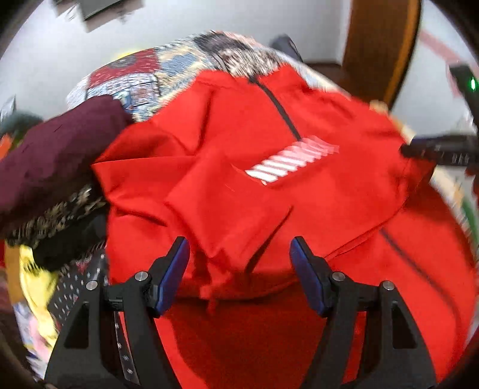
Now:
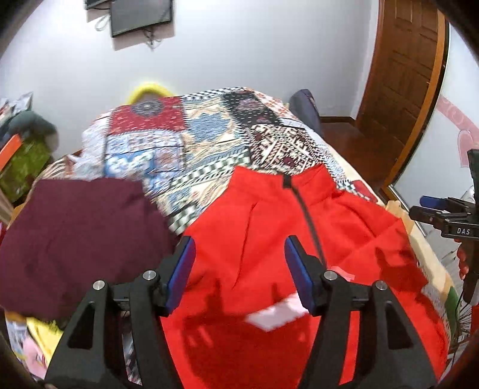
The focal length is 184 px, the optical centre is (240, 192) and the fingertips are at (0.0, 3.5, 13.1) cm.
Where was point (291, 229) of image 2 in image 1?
[258, 110]
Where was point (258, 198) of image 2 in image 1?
[220, 90]
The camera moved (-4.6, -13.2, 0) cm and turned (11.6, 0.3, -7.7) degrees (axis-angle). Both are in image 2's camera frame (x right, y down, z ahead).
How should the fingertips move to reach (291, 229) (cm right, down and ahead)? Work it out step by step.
In image 1: (258, 110)
Lens distortion: too large to triangulate
Depth ≈ 29.2 cm
Right of the camera ≈ 8.5 cm
Down from the camera ≈ 6.1 cm
Offset = (right, down, depth) − fingertips = (8.5, 6.1, 29.2) − (0.0, 3.5, 13.1) = (8.5, 2.6, 16.1) cm
Would the fingertips close on that exact spot? no
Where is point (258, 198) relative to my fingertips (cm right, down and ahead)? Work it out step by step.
In image 1: (220, 90)
Lens distortion: too large to triangulate
Depth ≈ 30.2 cm
Right of the camera = (x − centre x) × depth ÷ focal length = (258 − 240) × 30.2 ÷ 184 = 3.0 cm
Down from the camera = (y − centre y) × depth ÷ focal length = (198 − 192) × 30.2 ÷ 184 = 1.0 cm
Offset = (right, down, depth) − fingertips = (3.0, 1.0, 30.2) − (0.0, 3.5, 13.1) = (3.0, -2.5, 17.1) cm
Would the fingertips close on that exact spot? no
